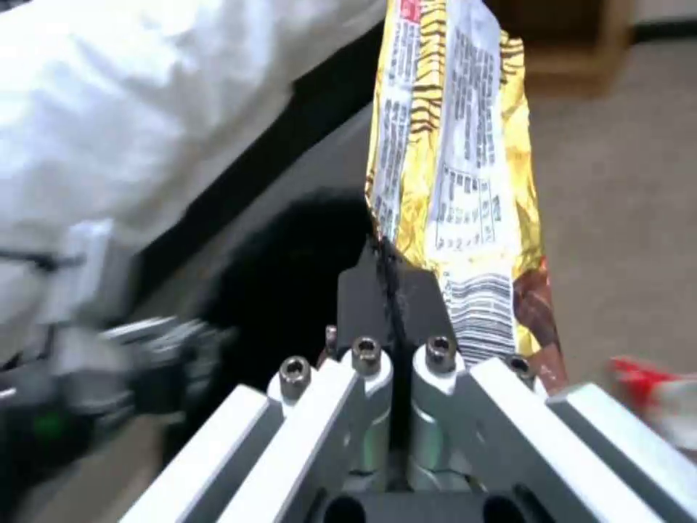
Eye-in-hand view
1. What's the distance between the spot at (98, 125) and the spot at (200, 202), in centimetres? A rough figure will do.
~19 cm
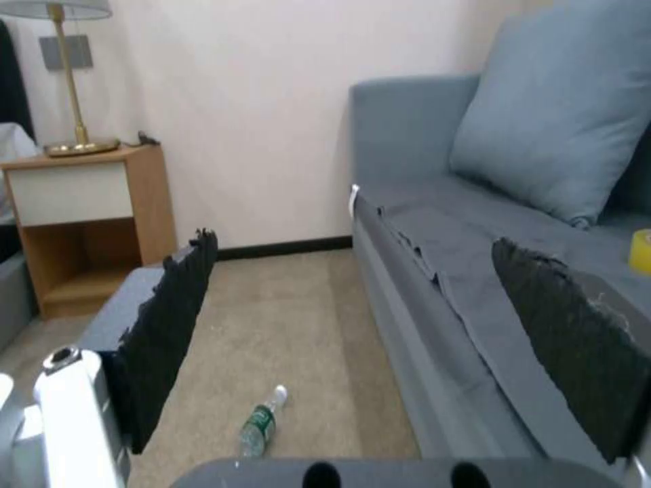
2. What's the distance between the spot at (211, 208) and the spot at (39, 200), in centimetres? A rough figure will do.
~60 cm
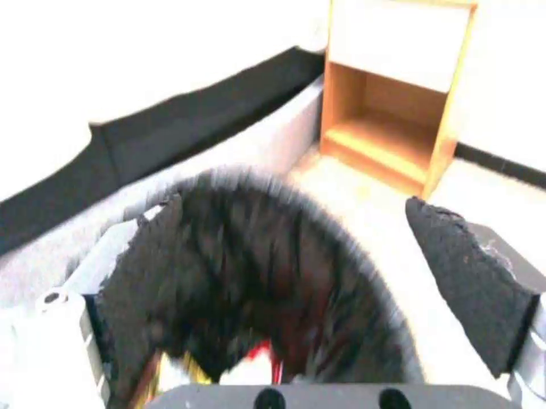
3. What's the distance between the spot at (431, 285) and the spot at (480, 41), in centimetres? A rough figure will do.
~51 cm
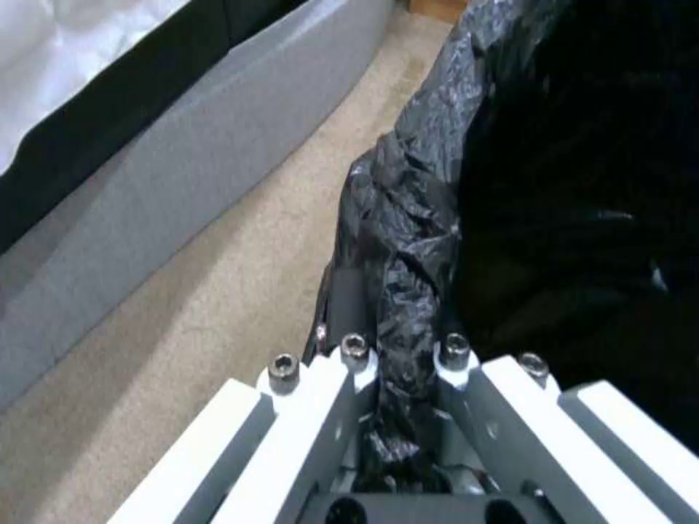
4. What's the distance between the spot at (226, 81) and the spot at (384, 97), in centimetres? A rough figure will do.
~41 cm
